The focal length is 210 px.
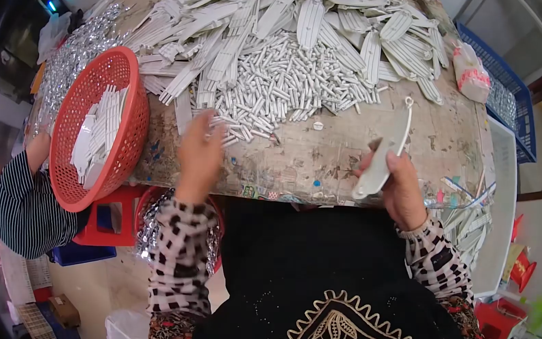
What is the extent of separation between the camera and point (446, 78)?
379mm

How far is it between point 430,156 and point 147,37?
825 millimetres

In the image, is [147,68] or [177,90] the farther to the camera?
[147,68]

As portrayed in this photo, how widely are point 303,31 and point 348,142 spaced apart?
25.0cm

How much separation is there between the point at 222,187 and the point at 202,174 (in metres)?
0.10

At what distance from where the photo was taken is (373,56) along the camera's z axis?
378 millimetres

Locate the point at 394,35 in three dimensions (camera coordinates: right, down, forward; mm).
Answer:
(273, -307, 343)

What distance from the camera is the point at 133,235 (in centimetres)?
88.9

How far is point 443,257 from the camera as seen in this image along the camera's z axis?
22.9 cm

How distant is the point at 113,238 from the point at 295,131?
103.5 centimetres

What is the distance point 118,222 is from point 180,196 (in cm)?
142.7

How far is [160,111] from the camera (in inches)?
17.79

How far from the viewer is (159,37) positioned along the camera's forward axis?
0.45 metres

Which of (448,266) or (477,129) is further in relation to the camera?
(477,129)

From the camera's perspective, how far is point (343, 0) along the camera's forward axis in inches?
13.31

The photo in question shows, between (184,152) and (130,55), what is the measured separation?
0.902 ft

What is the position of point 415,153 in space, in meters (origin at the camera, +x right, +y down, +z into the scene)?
(0.290, -0.033, 0.352)

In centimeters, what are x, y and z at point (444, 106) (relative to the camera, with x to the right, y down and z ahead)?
(41.5, -15.5, 36.1)

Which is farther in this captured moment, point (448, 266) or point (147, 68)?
point (147, 68)

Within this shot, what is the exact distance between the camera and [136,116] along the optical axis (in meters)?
0.34

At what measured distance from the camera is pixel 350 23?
36.6 centimetres
